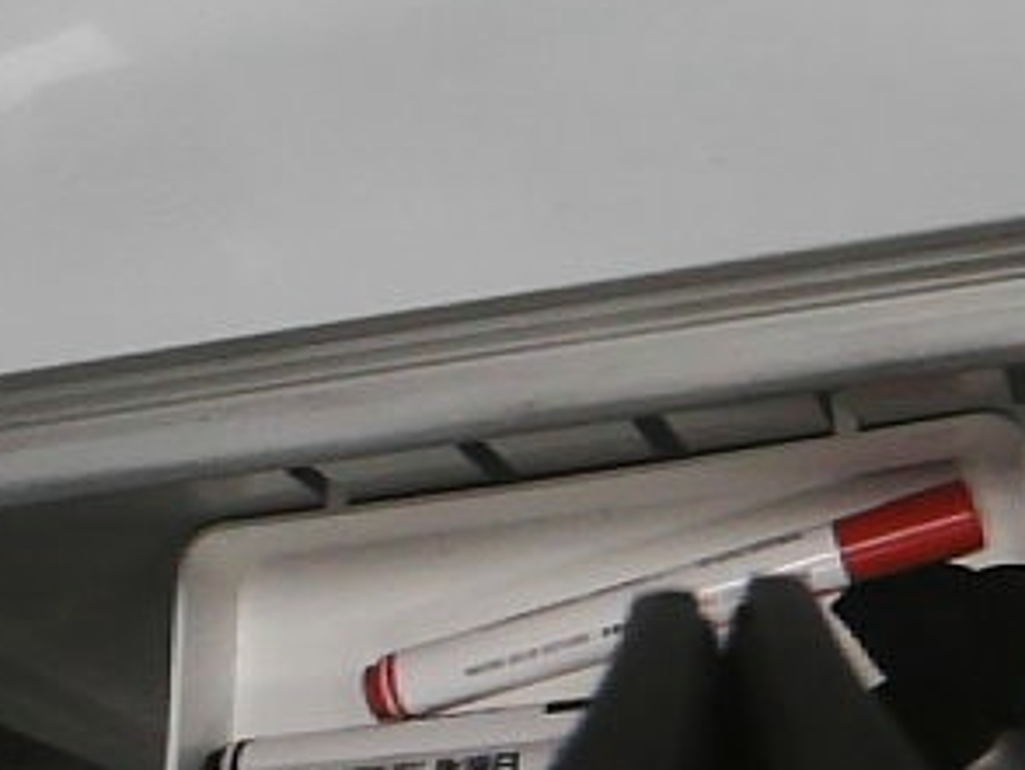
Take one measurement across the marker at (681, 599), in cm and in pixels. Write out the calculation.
Actual size ≈ 14.1 cm
Edge pixels: (363, 694), (974, 513)
Size in pixels = √((974 - 363)² + (694 - 513)²) = 637 px
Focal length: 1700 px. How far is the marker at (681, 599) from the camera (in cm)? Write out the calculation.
Distance = focal length × actual size / size in pixels = 1700 × 14.1 / 637 = 37.6 cm
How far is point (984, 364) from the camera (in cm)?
23.4
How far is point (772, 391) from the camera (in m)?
0.239
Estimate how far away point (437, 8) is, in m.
0.228
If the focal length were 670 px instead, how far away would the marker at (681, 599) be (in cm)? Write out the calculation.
Distance = focal length × actual size / size in pixels = 670 × 14.1 / 637 = 14.8 cm
